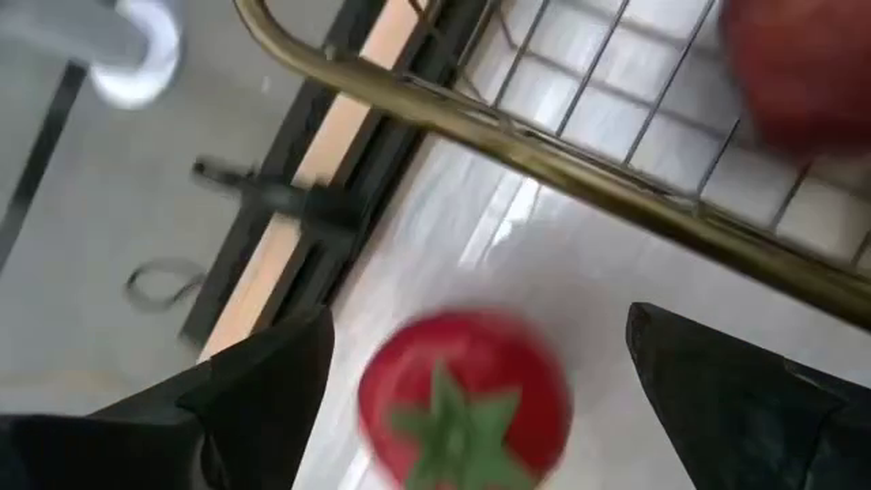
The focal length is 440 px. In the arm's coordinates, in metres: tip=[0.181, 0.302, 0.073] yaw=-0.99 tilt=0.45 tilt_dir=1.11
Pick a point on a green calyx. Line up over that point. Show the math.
Green calyx: at (463, 402)
Going straight down, the gripper lands at: (508, 301)
Offset right in the image ≈ -0.008 m
Offset up in the image ≈ -0.025 m
Image right, in the arm's axes = (cos(yaw), sin(yaw)) = (cos(-0.99), sin(-0.99)) = (0.549, -0.836)
Image up, in the arm's axes = (-sin(yaw), cos(yaw)) = (0.836, 0.549)
Move = offset right × image right + offset up × image up = -0.008 × (0.549, -0.836) + (-0.025) × (0.836, 0.549) = (-0.025, -0.007) m
Target = tip + move = (0.181, 0.302) + (-0.025, -0.007) = (0.156, 0.295) m
Length of the move = √((-0.025)² + (-0.007)²) = 0.026 m
Lined up already (within 0.02 m)? 0.026 ≥ 0.02, so no
